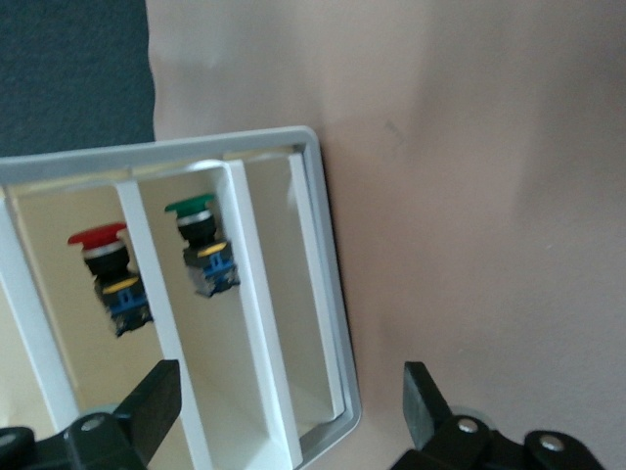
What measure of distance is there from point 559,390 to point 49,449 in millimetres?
238

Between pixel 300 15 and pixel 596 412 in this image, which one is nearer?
pixel 596 412

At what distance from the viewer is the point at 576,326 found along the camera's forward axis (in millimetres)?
196

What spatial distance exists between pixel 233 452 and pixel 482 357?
0.759 feet

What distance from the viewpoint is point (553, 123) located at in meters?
0.184

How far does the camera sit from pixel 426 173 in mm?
248

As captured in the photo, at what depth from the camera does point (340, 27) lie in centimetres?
27.7

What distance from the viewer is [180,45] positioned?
49.8 cm

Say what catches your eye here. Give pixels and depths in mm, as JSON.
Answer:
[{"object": "green-capped button", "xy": [201, 240], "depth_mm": 295}, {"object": "cabinet", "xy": [328, 294], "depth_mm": 340}, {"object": "red-capped button", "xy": [103, 264], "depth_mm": 263}]

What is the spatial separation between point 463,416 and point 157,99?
0.641m

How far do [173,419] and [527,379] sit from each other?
0.199 m

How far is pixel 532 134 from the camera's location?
0.193 meters

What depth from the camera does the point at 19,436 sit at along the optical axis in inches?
3.95

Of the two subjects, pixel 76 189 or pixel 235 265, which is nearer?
pixel 76 189

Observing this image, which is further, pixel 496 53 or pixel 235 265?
pixel 235 265

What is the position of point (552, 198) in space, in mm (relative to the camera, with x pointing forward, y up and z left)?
(192, 21, -120)

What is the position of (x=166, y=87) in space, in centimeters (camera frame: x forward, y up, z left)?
(56.7, 22.8, 22.5)

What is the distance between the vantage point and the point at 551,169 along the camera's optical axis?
18.9 centimetres
